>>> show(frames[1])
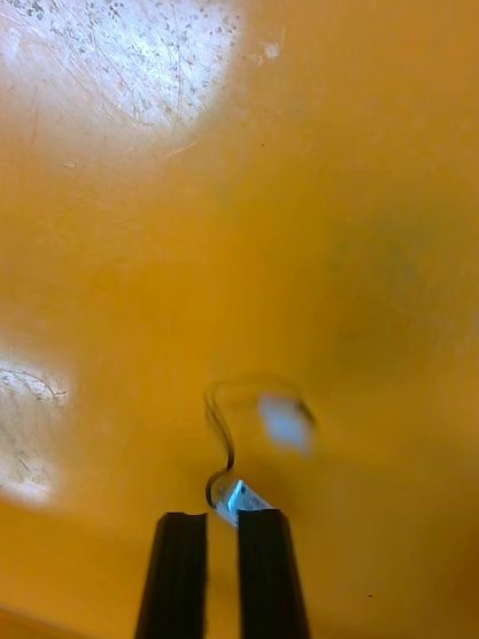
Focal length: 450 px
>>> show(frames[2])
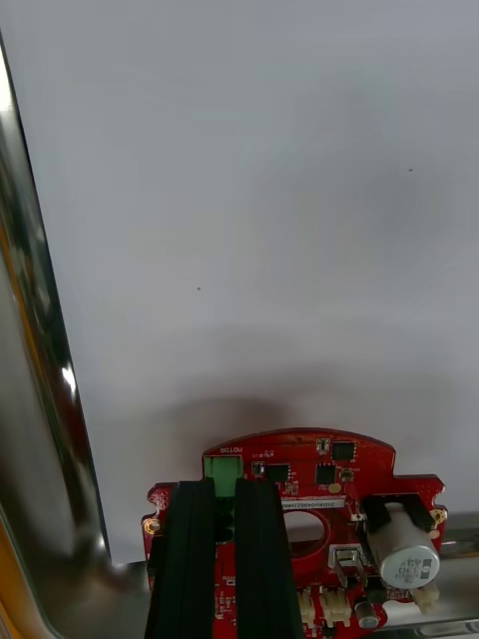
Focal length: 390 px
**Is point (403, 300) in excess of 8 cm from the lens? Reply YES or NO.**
YES

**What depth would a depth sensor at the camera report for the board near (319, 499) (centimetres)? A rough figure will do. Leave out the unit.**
12

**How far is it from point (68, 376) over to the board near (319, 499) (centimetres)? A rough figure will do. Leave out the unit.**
9

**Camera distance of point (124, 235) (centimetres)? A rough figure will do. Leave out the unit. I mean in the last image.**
10

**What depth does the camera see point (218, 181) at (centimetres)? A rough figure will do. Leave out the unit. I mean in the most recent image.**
10

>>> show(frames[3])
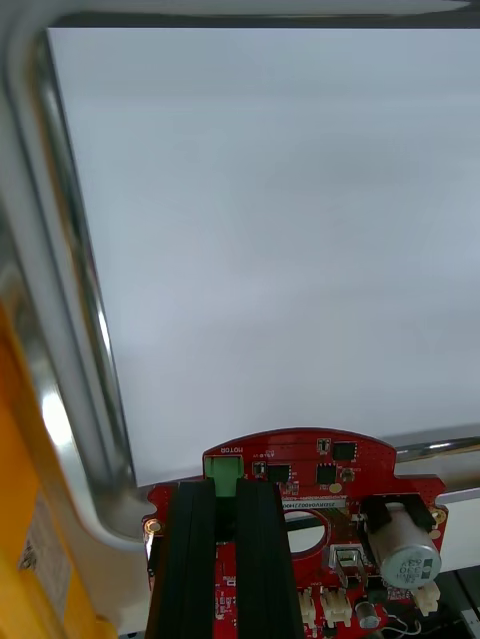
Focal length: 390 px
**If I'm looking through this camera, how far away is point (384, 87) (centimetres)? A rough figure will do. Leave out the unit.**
14

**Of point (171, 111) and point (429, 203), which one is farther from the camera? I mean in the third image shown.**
point (429, 203)

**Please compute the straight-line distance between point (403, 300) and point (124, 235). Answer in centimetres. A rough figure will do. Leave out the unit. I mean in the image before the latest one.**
8

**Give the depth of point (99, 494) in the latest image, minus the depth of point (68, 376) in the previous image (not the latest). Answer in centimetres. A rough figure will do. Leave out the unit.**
7

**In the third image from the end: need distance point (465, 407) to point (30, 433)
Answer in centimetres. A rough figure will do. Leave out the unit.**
14

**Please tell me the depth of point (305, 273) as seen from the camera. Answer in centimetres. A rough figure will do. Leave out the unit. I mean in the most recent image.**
17

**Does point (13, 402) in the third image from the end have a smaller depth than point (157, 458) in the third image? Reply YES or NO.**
YES

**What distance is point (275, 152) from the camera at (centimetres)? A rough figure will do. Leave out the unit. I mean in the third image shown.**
15

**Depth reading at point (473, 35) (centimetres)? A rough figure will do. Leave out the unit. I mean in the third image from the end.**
11

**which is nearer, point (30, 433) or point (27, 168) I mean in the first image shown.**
point (27, 168)

